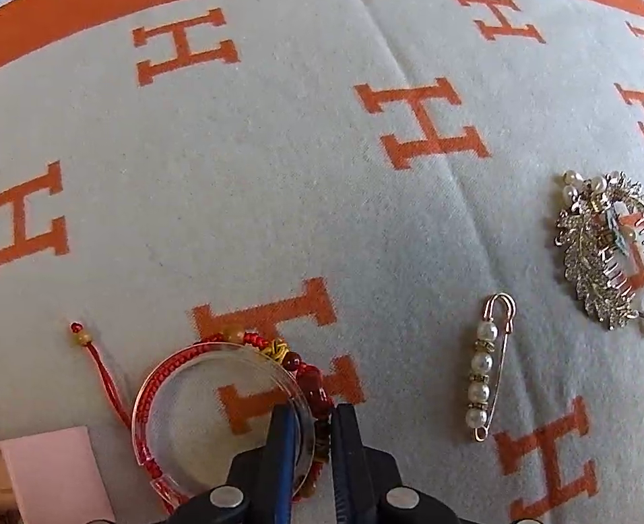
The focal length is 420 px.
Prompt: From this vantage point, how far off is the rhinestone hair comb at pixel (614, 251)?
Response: 15.7 cm

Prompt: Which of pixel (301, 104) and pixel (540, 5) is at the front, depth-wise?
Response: pixel (301, 104)

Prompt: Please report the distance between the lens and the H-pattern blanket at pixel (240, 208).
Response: 14.7 cm

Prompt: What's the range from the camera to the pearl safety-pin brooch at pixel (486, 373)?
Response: 13.4 cm

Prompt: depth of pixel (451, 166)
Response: 16.0 cm

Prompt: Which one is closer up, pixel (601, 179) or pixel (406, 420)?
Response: pixel (406, 420)

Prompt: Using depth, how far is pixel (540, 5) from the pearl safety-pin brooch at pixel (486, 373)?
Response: 24.1 cm

